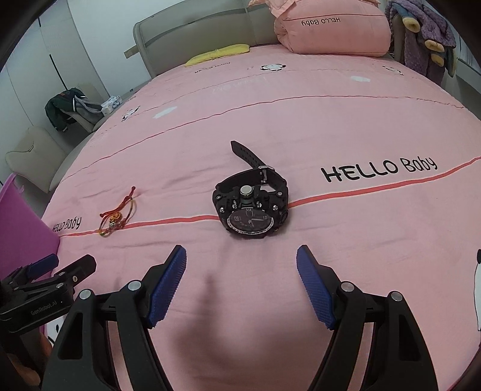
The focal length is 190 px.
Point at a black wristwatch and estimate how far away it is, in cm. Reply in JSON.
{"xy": [249, 210], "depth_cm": 14.4}
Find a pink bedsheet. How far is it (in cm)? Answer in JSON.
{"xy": [241, 325], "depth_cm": 11.7}
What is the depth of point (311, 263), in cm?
9.6
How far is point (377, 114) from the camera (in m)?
0.238
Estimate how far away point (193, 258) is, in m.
0.163
